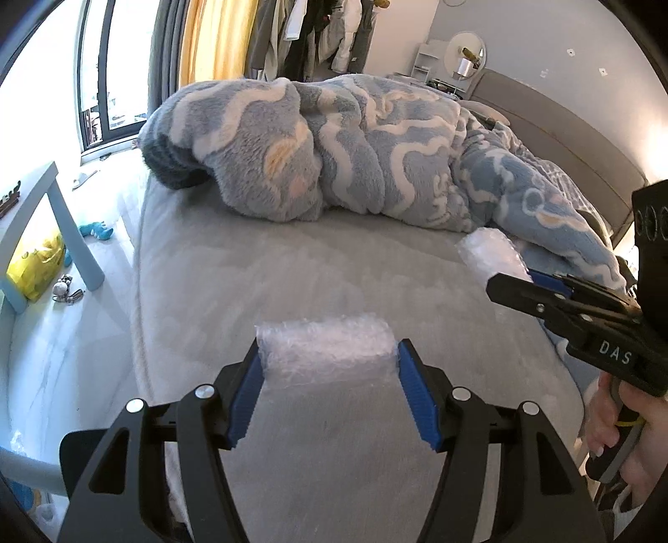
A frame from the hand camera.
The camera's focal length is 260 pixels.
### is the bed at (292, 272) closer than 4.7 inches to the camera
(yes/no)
no

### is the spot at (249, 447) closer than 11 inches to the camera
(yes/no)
yes

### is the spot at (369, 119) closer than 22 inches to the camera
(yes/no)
yes

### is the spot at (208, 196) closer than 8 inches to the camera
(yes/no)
no

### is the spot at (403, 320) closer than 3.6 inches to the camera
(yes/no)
no

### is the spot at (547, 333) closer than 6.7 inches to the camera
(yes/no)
no

